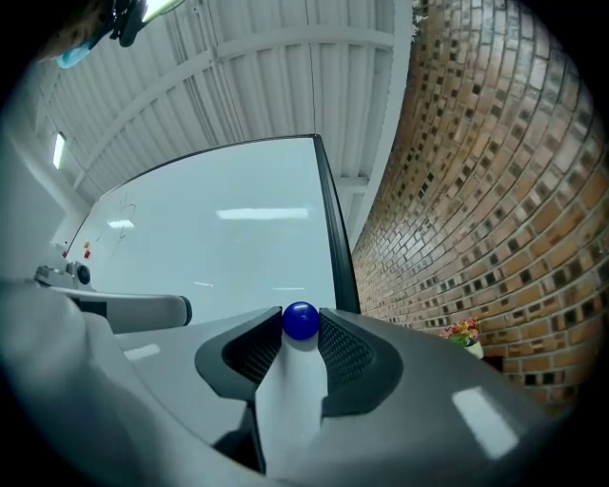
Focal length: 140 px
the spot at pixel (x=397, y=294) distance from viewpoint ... 104.8 centimeters
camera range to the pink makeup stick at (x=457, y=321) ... not in frame
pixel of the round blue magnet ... (x=302, y=321)
